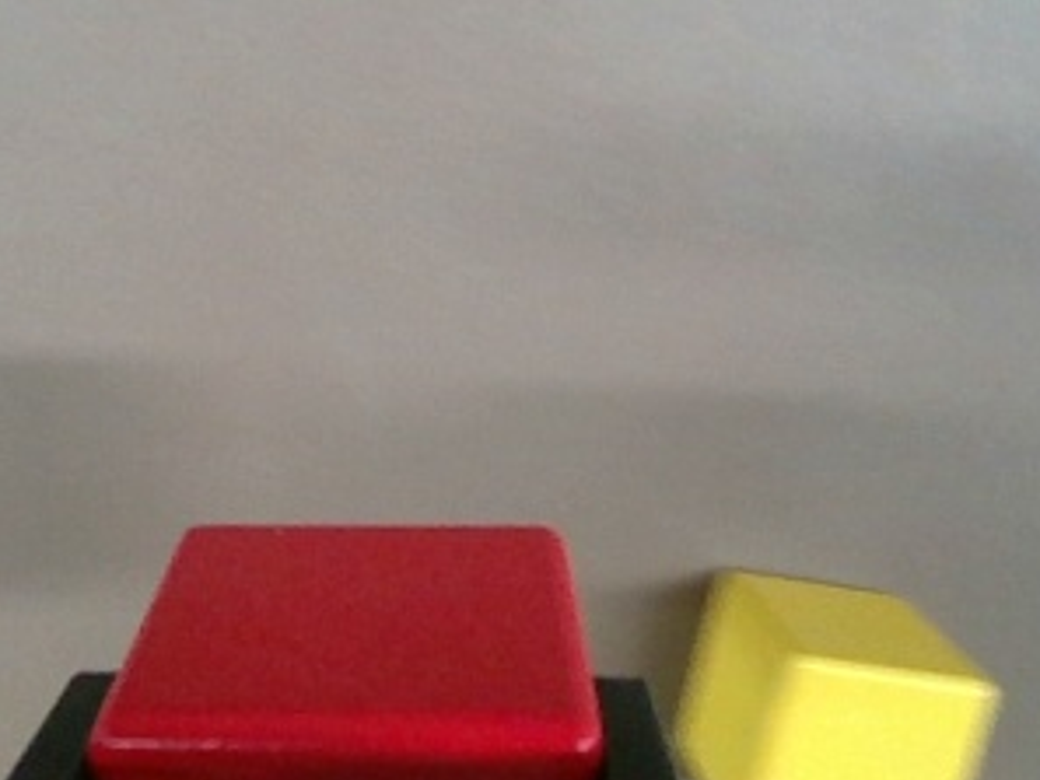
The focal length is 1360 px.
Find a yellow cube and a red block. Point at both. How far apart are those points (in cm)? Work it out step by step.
Yellow cube: at (835, 722), depth ≈ 30.0 cm
Red block: at (344, 746), depth ≈ 13.1 cm
Offset in the image plane ≈ 10.9 cm
Depth offset = 30.0 - 13.1 = 16.9 cm
Total distance = √(offset in the image plane² + depth offset²) = √(10.9² + 16.9²) = 20.1 cm
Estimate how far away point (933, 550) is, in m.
0.350
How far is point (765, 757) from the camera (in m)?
0.301
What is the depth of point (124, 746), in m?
0.131
